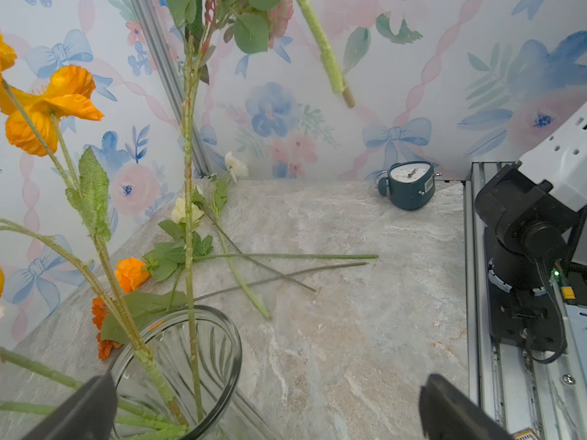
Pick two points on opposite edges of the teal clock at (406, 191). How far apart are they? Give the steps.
Actual size ≈ 9.0 cm
Opposite edges: (406, 162), (406, 209)
Size in pixels = 209 - 162 = 47 px
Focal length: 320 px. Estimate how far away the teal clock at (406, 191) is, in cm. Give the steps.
Depth = focal length * actual size / size in pixels = 320 * 9.0 / 47 = 61.3 cm
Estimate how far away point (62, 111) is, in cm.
24.1
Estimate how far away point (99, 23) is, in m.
0.701
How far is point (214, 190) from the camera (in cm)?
79.8
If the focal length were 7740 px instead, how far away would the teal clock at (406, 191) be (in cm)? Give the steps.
Depth = focal length * actual size / size in pixels = 7740 * 9.0 / 47 = 1482.1 cm
